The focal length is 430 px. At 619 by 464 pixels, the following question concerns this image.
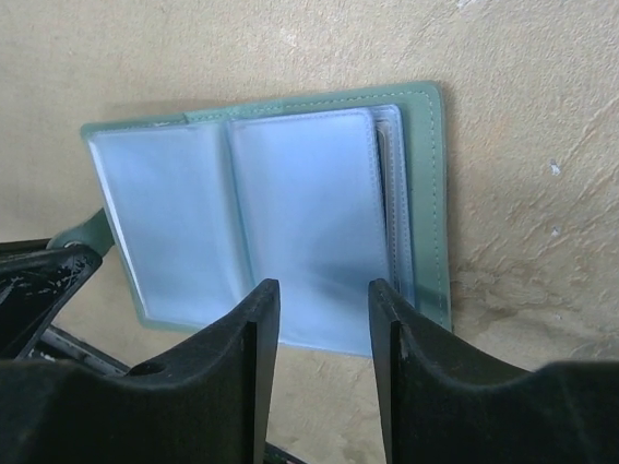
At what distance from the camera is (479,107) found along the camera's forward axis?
0.417 feet

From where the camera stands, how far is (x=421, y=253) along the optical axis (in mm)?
149

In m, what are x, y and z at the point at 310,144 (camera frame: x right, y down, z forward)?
(0.000, -0.031, 0.152)

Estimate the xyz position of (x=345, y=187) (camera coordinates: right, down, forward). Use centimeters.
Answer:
(1.3, -1.6, 15.1)

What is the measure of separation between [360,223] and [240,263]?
2.40 inches

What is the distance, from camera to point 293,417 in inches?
8.49

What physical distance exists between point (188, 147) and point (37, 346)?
0.246 metres

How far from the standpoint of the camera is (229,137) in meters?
0.168

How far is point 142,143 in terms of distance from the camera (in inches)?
7.16

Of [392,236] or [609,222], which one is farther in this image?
[392,236]

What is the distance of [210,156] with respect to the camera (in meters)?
0.174

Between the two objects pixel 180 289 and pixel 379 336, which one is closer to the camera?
pixel 379 336

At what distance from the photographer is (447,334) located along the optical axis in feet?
0.303

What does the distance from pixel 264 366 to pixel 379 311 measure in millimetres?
35

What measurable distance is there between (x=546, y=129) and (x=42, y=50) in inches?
8.92

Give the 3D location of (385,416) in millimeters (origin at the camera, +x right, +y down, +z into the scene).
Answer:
(20, 49, 111)

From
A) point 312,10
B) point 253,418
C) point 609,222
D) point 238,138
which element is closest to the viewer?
point 253,418

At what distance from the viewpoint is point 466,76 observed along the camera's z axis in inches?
4.97

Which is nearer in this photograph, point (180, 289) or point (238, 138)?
point (238, 138)

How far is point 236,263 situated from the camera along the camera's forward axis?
18.7cm

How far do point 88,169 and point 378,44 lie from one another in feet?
0.544

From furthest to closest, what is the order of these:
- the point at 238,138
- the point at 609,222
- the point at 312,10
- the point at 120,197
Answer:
the point at 120,197
the point at 238,138
the point at 312,10
the point at 609,222
